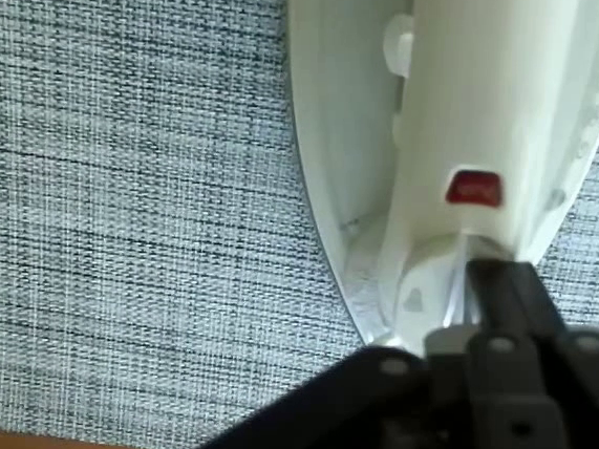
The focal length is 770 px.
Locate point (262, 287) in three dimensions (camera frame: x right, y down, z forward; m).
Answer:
(-0.014, 0.025, 0.311)

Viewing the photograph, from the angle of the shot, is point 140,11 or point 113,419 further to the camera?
point 113,419

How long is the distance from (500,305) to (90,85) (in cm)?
20.1

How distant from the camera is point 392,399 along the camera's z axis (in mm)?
112

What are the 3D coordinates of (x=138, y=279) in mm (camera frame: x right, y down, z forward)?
(-64, 22, 318)

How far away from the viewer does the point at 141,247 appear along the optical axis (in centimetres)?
31.2

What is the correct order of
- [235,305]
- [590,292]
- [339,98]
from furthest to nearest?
[235,305], [590,292], [339,98]

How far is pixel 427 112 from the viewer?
0.539 feet

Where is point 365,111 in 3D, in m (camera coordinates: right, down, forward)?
(0.021, -0.035, 0.238)

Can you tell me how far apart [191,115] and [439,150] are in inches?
5.76

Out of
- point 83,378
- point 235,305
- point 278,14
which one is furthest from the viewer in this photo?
point 83,378

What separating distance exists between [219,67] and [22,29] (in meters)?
0.073

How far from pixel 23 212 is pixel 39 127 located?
0.036 meters

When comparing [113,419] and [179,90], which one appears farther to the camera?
[113,419]

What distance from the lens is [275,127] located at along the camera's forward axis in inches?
11.35

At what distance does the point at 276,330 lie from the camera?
31.8 centimetres

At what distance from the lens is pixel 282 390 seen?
0.326 metres

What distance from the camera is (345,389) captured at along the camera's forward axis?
0.371 ft

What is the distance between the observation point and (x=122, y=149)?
29.9 centimetres

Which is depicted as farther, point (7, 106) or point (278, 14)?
point (7, 106)

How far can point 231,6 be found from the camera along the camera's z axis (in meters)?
0.275

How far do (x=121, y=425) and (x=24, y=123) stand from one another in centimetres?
13.4

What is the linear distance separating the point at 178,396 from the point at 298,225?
9.5cm
